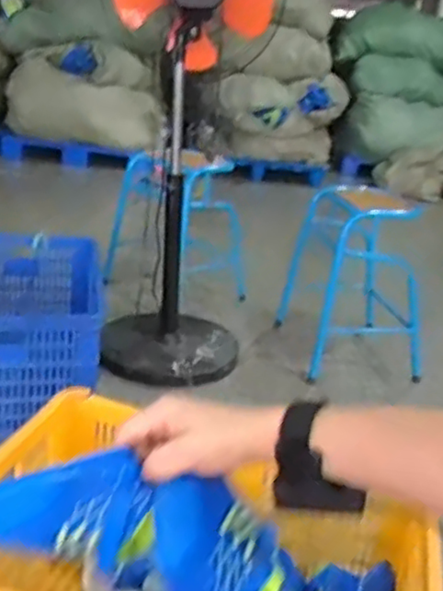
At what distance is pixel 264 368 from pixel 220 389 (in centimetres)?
13.8

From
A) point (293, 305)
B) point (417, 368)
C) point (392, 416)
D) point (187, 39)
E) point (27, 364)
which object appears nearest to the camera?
point (392, 416)

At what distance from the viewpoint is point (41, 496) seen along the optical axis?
0.491 meters

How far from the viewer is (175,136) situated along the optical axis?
1.888m

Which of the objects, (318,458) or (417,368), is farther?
(417,368)

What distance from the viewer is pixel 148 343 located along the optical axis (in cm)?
191.7

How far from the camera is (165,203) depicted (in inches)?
71.35

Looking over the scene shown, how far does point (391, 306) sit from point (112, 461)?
1652mm

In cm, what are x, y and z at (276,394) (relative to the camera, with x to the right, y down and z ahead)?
(15.5, 27.8, 184.3)

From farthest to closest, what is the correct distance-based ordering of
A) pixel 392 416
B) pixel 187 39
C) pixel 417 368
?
pixel 417 368, pixel 187 39, pixel 392 416

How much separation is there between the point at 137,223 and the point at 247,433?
1928 millimetres

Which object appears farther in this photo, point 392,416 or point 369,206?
point 369,206

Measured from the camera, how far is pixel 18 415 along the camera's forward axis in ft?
4.720

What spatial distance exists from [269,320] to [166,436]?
2.020m

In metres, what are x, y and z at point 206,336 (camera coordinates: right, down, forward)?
(-0.045, 0.123, 1.973)

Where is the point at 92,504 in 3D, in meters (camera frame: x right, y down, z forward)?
(-0.095, 0.154, 0.492)

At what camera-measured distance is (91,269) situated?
186.7 cm

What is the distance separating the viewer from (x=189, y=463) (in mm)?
481

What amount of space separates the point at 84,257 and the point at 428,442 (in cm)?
157.3

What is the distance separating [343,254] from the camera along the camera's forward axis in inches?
74.21

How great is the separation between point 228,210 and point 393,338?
72.7cm

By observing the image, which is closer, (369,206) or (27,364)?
(27,364)

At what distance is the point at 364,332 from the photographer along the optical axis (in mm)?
2074
